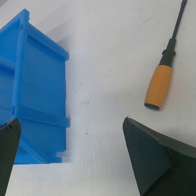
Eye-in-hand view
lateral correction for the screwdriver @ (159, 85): right
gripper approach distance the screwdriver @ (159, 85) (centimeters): 6.2
